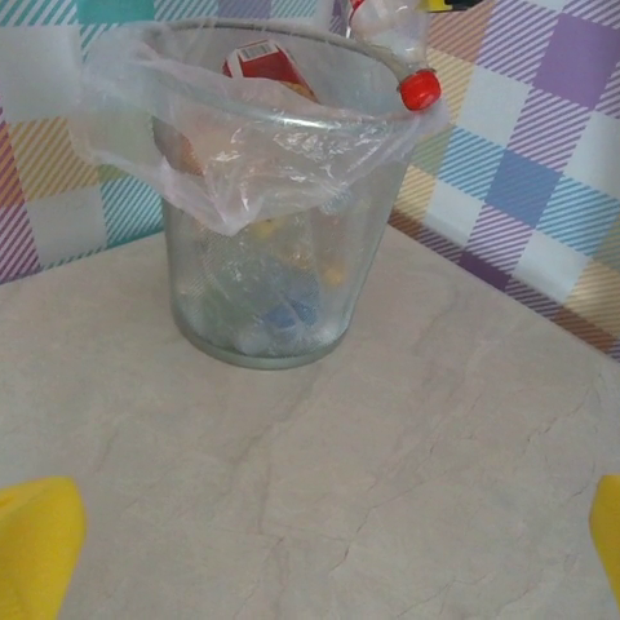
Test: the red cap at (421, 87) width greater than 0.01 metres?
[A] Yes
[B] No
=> [A] Yes
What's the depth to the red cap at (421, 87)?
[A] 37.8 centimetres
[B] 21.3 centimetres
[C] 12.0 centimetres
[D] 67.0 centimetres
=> [A] 37.8 centimetres
